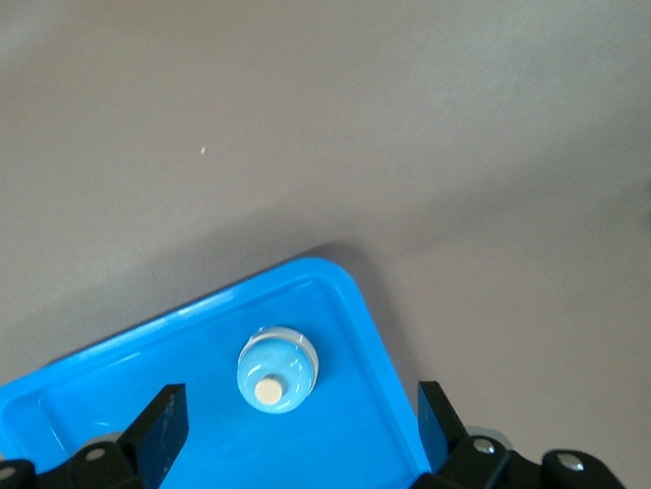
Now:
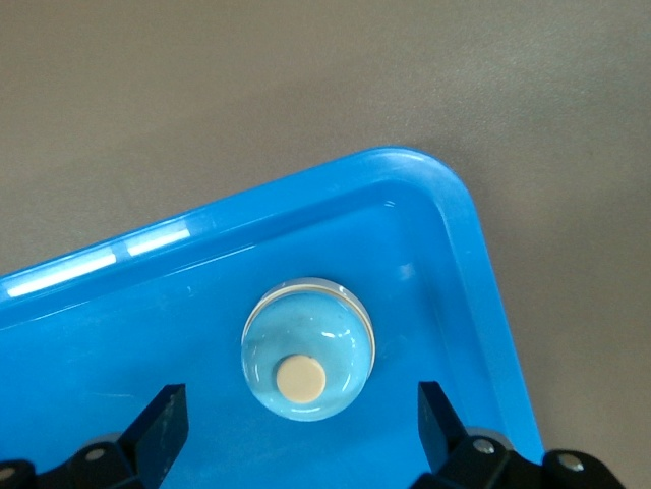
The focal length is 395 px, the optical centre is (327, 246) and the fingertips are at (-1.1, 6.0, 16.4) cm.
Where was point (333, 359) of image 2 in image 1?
[287, 377]
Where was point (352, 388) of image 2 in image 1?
[301, 393]
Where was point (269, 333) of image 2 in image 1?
[251, 364]
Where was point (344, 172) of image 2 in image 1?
[284, 273]
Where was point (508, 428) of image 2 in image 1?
[397, 417]
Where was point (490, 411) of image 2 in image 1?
[386, 405]
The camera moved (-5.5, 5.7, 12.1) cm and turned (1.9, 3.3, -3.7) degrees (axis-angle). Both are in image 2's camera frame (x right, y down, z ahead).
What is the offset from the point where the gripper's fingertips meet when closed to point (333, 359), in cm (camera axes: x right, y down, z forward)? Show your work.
Same point in image 1: (287, 377)
Lens distortion: small
Corrected for the turn = (287, 377) rotated by (-1.9, -3.3, 3.7) degrees = (254, 389)
Disparity in x = 254 - 333 = -79 px
Pixels from centre = 254 - 327 = -73 px
Depth = (focal length * move right - pixels from centre * move ahead) / disparity = (395 * (-5.5) - (-73) * 12.1) / (-79) = (-2172.5 - (-883.3)) / (-79) = -1289.2 / (-79) = 16.3 cm
Right of the camera = (x - centre x) * depth / focal length = (333 - 327) * 16.3 / 395 = 0.2 cm
Down from the camera = (y - centre y) * depth / focal length = (359 - 246) * 16.3 / 395 = 4.7 cm
From the fingertips = (right, down, depth) - fingertips = (0.2, 4.7, 16.3) - (-1.1, 6.0, 16.4) = (1.3, -1.3, -0.1) cm
If I closed now, would that point be between the fingertips? maybe
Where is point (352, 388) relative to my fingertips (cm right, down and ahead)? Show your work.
Same point in image 1: (301, 393)
Lens distortion: small
Corrected for the turn = (301, 393) rotated by (-1.9, -3.3, 3.7) degrees = (267, 406)
Disparity in x = 267 - 352 = -85 px
Pixels from centre = 267 - 327 = -60 px
Depth = (focal length * move right - pixels from centre * move ahead) / disparity = (395 * (-5.5) - (-60) * 12.1) / (-85) = (-2172.5 - (-726)) / (-85) = -1446.5 / (-85) = 17.0 cm
Right of the camera = (x - centre x) * depth / focal length = (352 - 327) * 17.0 / 395 = 1.1 cm
Down from the camera = (y - centre y) * depth / focal length = (388 - 246) * 17.0 / 395 = 6.1 cm
From the fingertips = (right, down, depth) - fingertips = (1.1, 6.1, 17.0) - (-1.1, 6.0, 16.4) = (2.2, 0.1, 0.6) cm
If I closed now, would that point be between the fingertips? maybe
